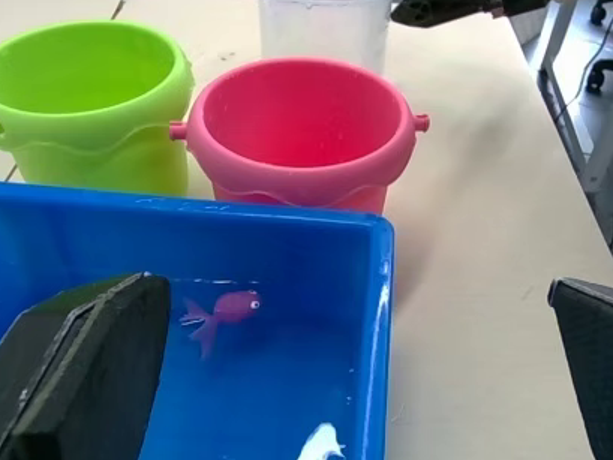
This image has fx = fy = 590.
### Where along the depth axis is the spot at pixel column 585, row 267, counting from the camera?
roughly 14.5 in

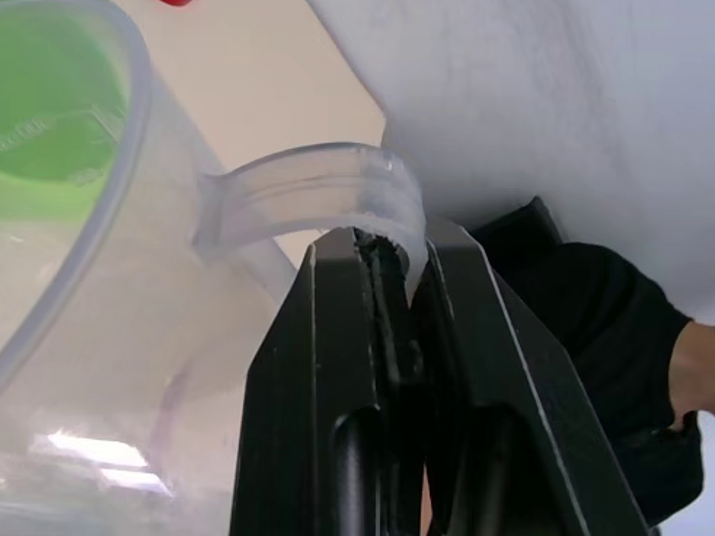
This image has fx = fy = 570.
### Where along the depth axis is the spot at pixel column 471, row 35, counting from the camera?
roughly 24.9 in

